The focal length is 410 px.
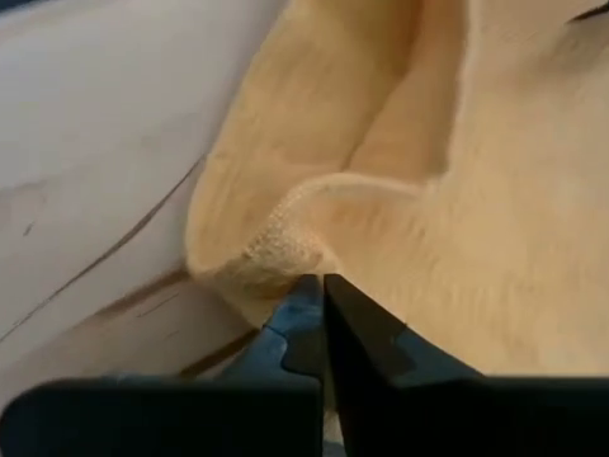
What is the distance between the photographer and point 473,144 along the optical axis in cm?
18.8

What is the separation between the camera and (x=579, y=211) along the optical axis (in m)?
0.213

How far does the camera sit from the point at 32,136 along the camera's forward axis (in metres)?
0.121

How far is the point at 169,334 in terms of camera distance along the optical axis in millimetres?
133

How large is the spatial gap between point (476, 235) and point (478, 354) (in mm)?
51

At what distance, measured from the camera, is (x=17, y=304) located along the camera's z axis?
0.380ft

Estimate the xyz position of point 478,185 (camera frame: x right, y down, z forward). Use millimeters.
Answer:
(77, -19, 188)

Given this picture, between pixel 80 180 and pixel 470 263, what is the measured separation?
156mm

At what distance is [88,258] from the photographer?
0.125 m

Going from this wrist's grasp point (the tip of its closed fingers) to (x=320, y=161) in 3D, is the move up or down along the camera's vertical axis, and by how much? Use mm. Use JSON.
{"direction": "up", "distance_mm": 44}

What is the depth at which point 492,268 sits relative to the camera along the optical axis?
0.188 metres

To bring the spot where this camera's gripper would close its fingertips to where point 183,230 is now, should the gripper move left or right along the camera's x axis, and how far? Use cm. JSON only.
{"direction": "left", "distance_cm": 4.5}

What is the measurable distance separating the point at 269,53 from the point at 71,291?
0.107m

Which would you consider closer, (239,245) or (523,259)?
(239,245)

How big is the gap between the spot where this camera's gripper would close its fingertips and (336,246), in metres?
0.048

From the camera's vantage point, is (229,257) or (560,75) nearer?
(229,257)

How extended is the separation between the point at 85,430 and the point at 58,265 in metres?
0.104

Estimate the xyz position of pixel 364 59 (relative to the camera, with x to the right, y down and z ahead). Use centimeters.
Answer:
(2.4, -6.9, 16.9)

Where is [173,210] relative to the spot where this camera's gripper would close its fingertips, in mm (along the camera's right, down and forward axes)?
(-48, -25, 27)

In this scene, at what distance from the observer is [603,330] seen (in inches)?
8.29

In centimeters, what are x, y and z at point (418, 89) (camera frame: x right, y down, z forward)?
(4.7, -5.8, 17.5)

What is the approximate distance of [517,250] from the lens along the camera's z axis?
0.195 metres

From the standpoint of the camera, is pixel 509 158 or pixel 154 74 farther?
pixel 509 158

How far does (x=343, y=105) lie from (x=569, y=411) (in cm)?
14.5
